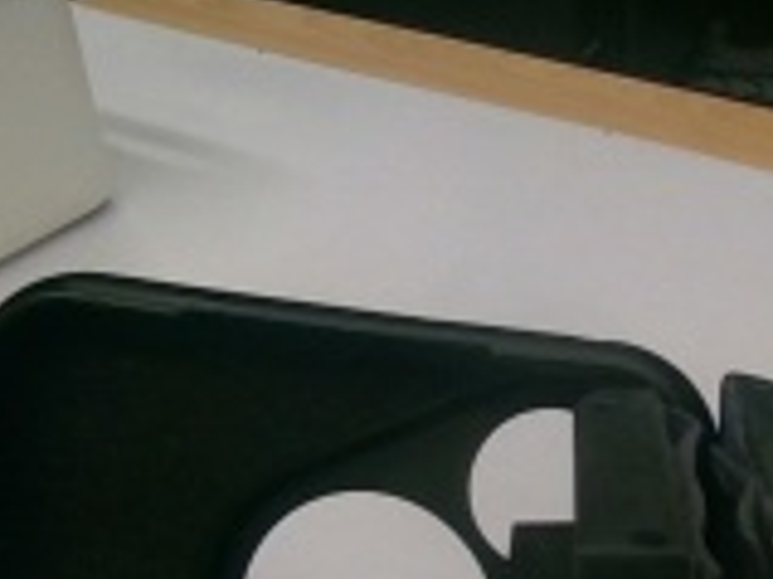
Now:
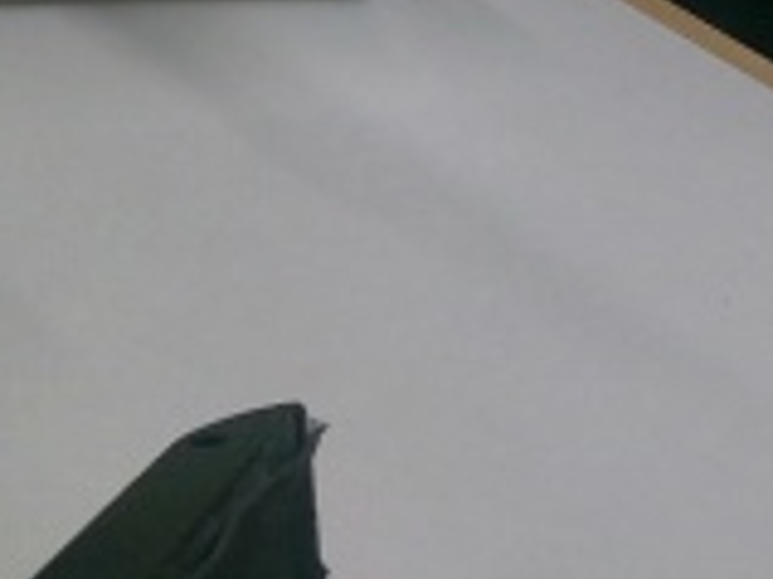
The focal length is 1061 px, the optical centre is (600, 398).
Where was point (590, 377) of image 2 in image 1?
[377, 566]
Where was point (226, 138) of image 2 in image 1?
out of view
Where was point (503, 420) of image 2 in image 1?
out of view
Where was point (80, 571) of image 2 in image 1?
on the gripper
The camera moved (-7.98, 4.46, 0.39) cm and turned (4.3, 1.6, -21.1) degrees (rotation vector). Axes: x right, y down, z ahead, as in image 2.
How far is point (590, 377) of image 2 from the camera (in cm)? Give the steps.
Match in image 1: (377, 566)
Lens distortion: small
Without the rotation = (377, 566) rotated by (-4.3, -1.6, 21.1) degrees = (283, 549)
Parallax in x = 283 - 590 = -307 px
Pixels from centre = 283 - 600 = -317 px
Depth = (focal length * move right - pixels from centre * move ahead) / parallax = (1061 * (-7.98) - (-317) * 0.39) / (-307) = (-8466.78 - (-123.63)) / (-307) = -8343.15 / (-307) = 27.2 cm
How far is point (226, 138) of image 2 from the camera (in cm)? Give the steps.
Match in image 1: out of view, so can't triangulate
Depth ~ 30.3 cm
